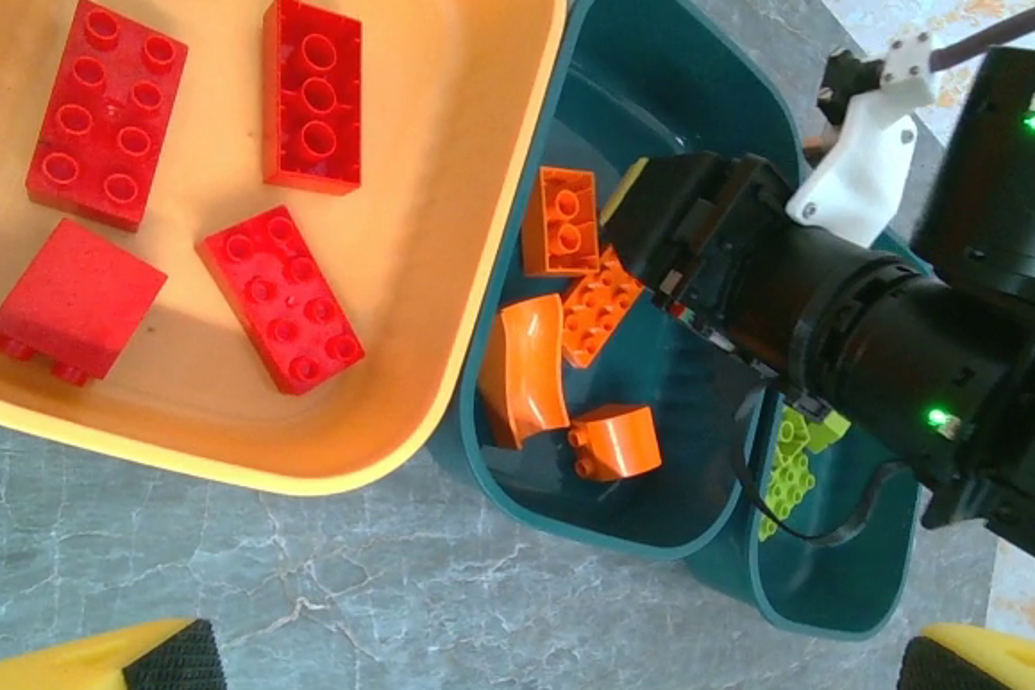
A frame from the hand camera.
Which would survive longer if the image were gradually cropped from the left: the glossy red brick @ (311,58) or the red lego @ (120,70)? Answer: the glossy red brick
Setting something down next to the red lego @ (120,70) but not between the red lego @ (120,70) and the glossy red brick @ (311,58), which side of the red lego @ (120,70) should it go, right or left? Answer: left
